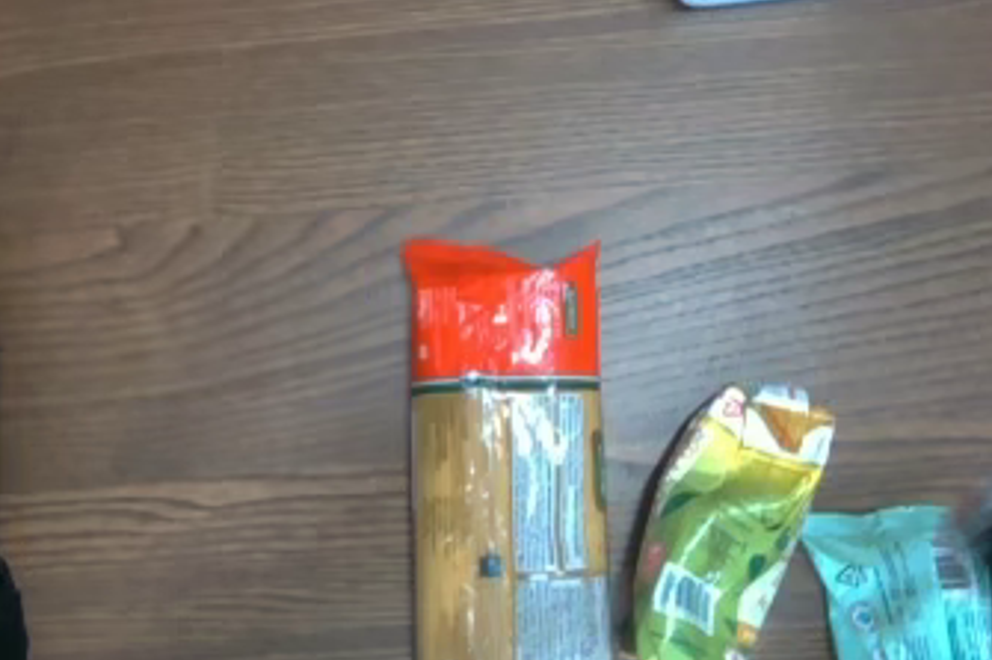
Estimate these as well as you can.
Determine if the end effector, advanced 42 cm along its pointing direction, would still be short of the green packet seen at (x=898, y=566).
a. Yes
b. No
b
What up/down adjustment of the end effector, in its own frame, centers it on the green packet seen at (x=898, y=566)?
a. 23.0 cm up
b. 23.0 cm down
b
